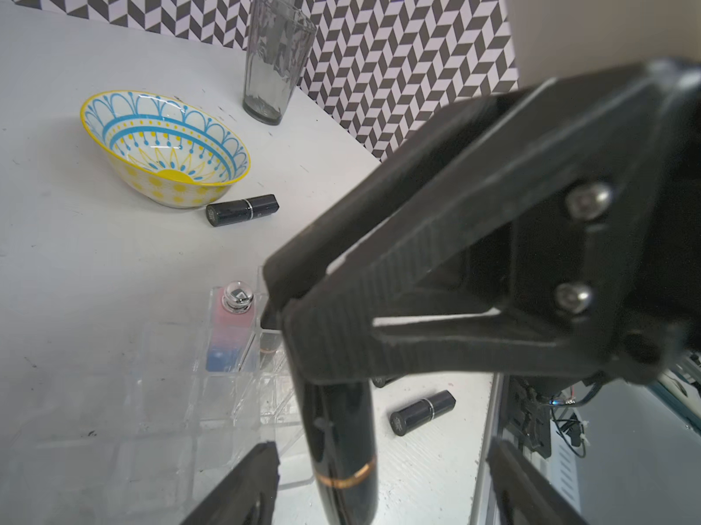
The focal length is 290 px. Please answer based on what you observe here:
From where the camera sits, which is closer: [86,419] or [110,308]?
[86,419]

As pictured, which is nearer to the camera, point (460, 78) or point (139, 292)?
point (139, 292)

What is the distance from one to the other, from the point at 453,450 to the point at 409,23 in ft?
2.150

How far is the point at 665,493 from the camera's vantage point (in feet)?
1.119

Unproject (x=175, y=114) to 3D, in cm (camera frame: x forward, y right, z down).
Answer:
(31.5, -17.2, -13.6)

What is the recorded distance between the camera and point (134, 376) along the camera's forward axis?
0.197 m

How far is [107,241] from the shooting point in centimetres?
24.9

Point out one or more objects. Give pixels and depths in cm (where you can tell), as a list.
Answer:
- bowl [107, 118]: 27.1 cm
- black tube [337, 428]
- rack [221, 399]

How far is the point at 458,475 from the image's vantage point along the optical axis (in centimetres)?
25.2

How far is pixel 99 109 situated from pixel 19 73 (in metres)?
0.138

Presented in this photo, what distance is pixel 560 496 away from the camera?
0.199 ft

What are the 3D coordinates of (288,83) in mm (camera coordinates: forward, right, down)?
(457, -88, -245)

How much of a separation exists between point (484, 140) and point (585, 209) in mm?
25

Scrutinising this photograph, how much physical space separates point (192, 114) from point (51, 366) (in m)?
0.243

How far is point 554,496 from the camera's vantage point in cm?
6.1

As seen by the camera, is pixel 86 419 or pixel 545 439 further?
pixel 545 439

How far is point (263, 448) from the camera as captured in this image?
83 millimetres

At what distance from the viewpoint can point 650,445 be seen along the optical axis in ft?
1.308
